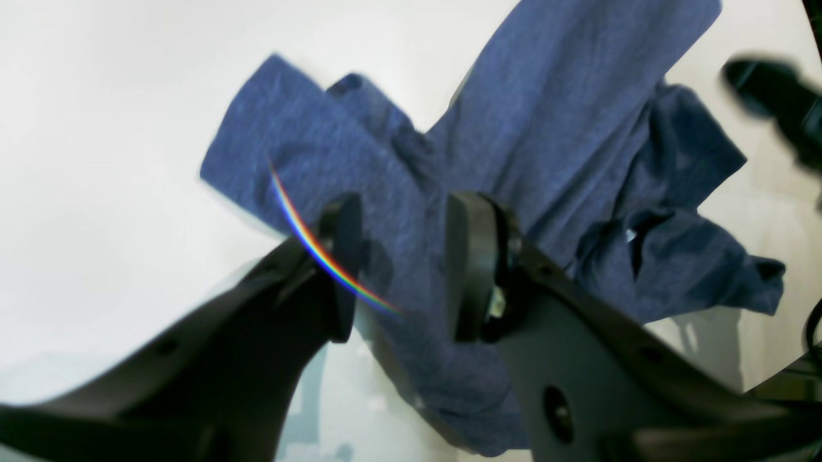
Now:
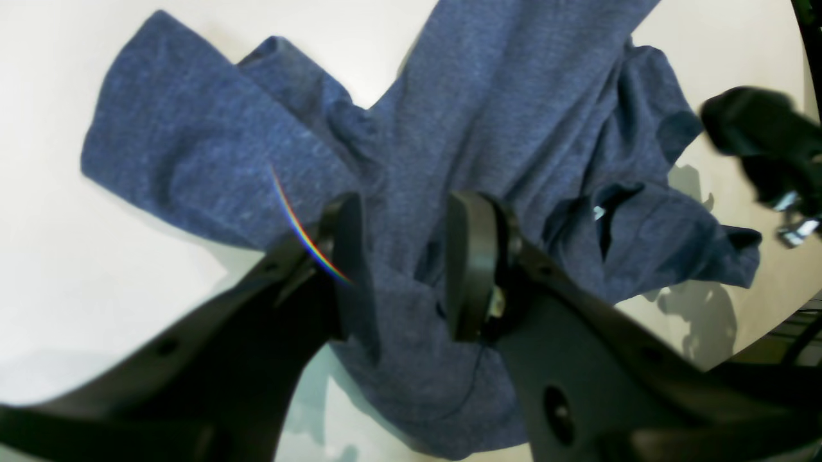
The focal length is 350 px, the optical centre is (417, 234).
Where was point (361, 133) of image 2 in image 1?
[420, 154]
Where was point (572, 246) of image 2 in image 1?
[605, 264]
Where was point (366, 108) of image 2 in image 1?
[424, 132]
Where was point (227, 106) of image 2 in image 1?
[321, 127]
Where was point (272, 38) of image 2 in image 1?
[353, 75]
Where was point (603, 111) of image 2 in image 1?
[635, 143]
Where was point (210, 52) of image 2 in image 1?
[313, 86]
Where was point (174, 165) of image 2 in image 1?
[273, 174]
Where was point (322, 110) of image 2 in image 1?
[387, 132]
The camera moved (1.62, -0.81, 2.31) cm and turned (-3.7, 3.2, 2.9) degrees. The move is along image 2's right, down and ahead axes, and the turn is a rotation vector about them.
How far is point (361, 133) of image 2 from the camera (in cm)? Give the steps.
Match in image 1: (420, 154)
Lens distortion: small
Corrected for the turn = (420, 154) rotated by (3.7, -3.2, -2.9) degrees = (396, 130)
Disparity in x = 396 - 361 = 35 px
Pixels from centre = 396 - 417 = -21 px
Depth = (focal length * move right - pixels from centre * move ahead) / disparity = (350 * 1.62 - (-21) * 2.31) / 35 = (567 - (-48.51)) / 35 = 615.51 / 35 = 17.6 cm
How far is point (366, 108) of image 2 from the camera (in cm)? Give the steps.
Match in image 1: (424, 132)
Lens distortion: small
Corrected for the turn = (424, 132) rotated by (3.7, -3.2, -2.9) degrees = (399, 107)
Disparity in x = 399 - 366 = 33 px
Pixels from centre = 399 - 417 = -18 px
Depth = (focal length * move right - pixels from centre * move ahead) / disparity = (350 * 1.62 - (-18) * 2.31) / 33 = (567 - (-41.58)) / 33 = 608.58 / 33 = 18.4 cm
